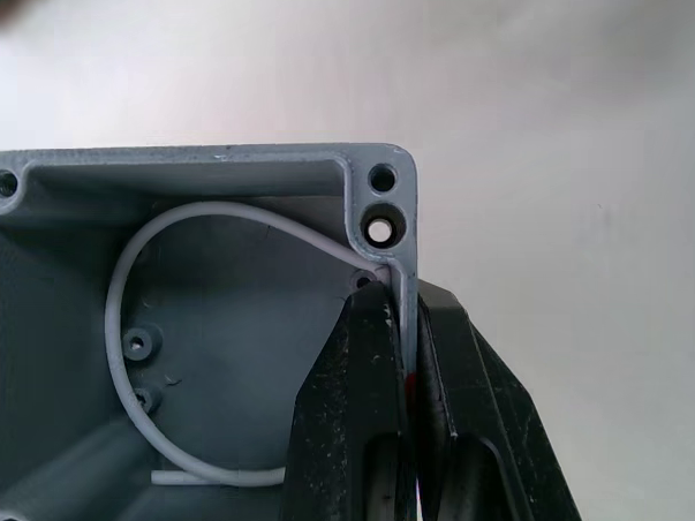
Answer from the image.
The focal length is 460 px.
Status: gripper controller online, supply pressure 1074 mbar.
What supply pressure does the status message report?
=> The reported supply pressure is 1074 mbar.
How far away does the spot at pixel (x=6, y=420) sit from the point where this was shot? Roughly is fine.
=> approx. 0.08 metres
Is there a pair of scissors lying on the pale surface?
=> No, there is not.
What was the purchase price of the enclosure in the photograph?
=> The purchase price cannot be determined from the photograph.
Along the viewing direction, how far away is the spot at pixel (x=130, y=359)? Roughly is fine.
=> approx. 0.11 metres
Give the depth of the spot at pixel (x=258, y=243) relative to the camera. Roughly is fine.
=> approx. 0.11 metres
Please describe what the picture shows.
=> The picture shows black gripper jaws closed around the wall of an open grey box, which has a light grey cord curved inside it and rests on a pale surface.
